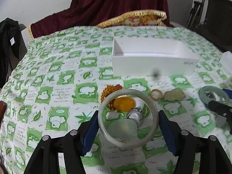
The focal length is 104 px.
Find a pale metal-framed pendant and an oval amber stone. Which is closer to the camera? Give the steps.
Pale metal-framed pendant: at (174, 94), depth ≈ 17.6 cm
Oval amber stone: at (124, 104), depth ≈ 15.0 cm
Depths: 15.0 < 17.6
Closer: oval amber stone
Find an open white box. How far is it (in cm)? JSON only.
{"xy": [154, 65], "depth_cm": 19.1}
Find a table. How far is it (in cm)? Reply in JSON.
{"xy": [44, 72], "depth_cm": 20.6}
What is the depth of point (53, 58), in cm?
24.7
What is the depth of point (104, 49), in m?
0.280
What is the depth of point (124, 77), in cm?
20.2
